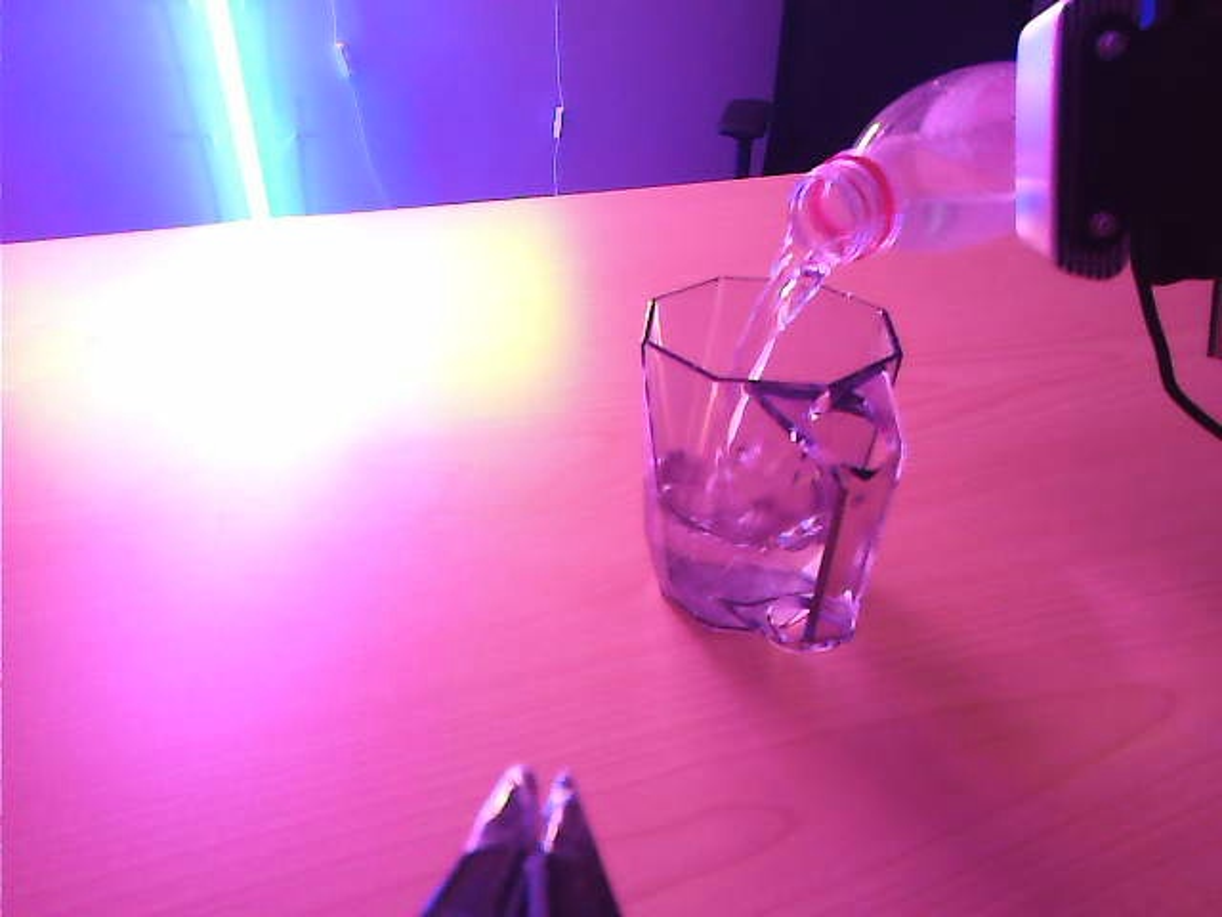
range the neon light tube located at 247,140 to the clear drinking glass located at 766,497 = 168.2 centimetres.
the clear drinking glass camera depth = 25.3 centimetres.
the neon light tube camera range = 162.9 centimetres.
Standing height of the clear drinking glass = 10.6 centimetres.
